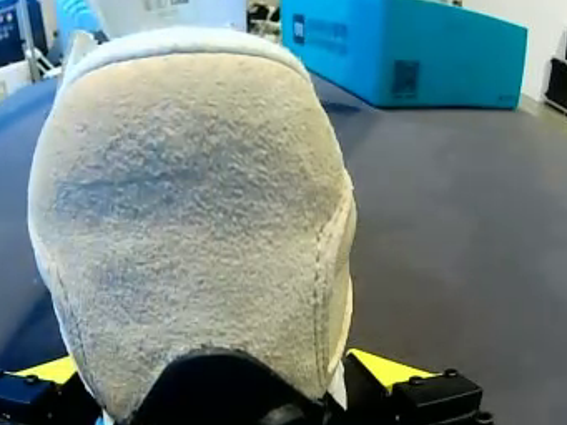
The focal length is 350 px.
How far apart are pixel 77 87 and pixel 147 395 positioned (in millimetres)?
67

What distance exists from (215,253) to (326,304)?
2.7cm

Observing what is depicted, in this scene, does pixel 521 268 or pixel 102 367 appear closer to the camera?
pixel 102 367

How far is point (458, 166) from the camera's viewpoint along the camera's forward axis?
11.13 inches

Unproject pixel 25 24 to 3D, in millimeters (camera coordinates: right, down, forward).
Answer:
(-2505, -2009, 2461)

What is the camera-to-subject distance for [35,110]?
46.1 cm

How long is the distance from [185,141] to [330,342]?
0.055m

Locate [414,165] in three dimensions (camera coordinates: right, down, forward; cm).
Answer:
(11.2, -4.0, 28.0)

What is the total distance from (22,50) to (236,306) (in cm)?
509.4

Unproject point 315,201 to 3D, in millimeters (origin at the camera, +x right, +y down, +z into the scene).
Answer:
(7, -2, 72)

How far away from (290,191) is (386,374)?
0.205ft

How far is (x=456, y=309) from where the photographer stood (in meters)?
0.154

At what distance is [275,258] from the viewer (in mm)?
69

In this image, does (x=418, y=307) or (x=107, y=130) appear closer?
(x=107, y=130)

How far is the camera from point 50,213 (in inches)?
2.40

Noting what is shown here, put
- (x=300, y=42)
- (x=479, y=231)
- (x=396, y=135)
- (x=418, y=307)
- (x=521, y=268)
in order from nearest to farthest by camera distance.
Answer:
(x=418, y=307)
(x=521, y=268)
(x=479, y=231)
(x=396, y=135)
(x=300, y=42)

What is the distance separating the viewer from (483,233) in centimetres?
20.5

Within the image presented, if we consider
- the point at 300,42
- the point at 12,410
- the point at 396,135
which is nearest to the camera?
the point at 12,410

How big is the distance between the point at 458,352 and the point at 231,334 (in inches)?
4.63

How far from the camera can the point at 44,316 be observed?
0.138 metres

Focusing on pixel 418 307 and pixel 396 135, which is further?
pixel 396 135

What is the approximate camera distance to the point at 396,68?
377 millimetres

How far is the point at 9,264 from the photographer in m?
0.165
